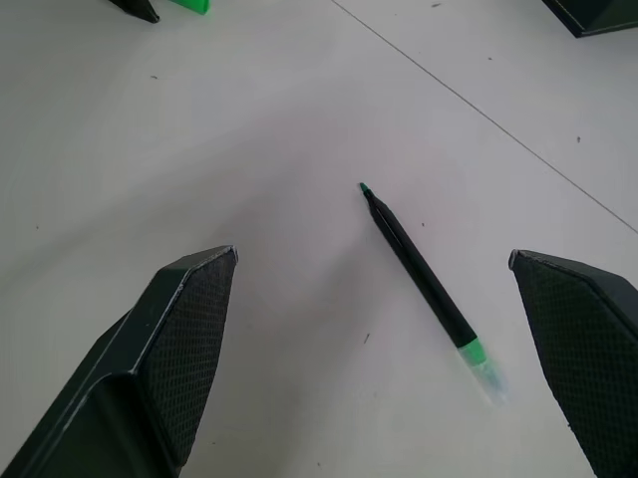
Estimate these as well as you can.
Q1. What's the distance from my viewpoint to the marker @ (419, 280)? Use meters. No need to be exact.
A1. 0.18

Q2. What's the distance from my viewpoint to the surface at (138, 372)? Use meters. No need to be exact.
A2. 0.06

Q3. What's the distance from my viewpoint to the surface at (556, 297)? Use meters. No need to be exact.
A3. 0.08

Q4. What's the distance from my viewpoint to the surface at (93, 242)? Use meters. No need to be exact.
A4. 0.15

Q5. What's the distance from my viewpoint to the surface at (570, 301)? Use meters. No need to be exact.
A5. 0.08

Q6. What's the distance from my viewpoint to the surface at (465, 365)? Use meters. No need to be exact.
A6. 0.17

